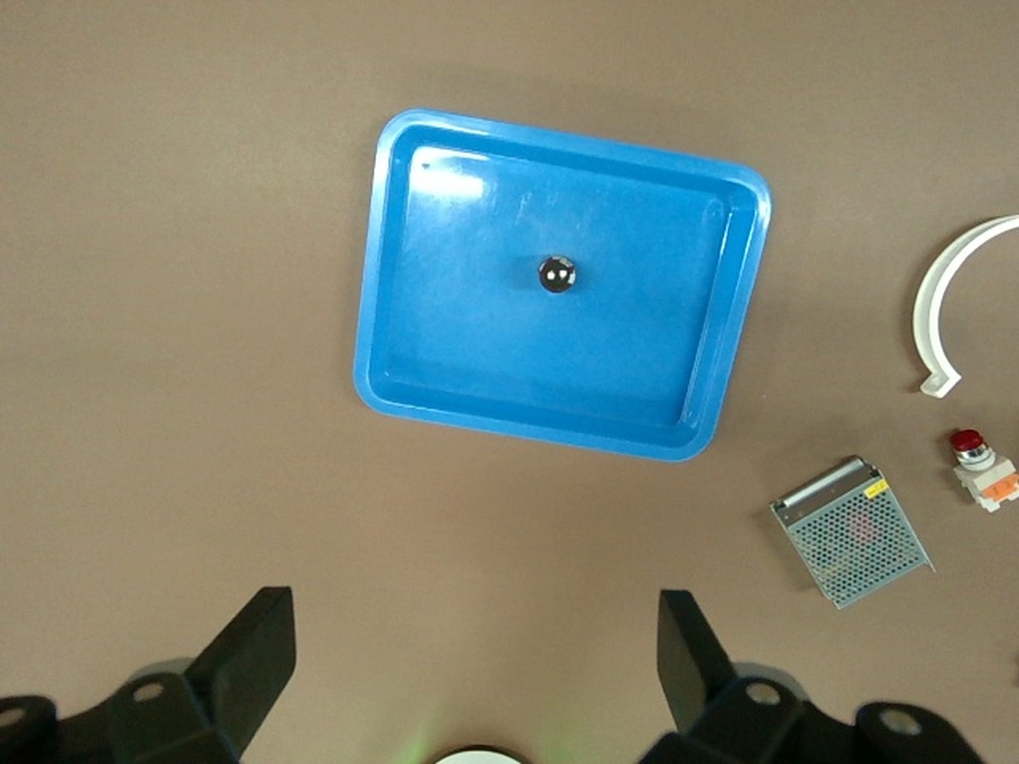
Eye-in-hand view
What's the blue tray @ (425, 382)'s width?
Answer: 33 cm
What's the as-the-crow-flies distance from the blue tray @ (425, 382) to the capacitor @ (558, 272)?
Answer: 17 cm
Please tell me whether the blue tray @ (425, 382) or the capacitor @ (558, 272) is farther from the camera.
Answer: the blue tray
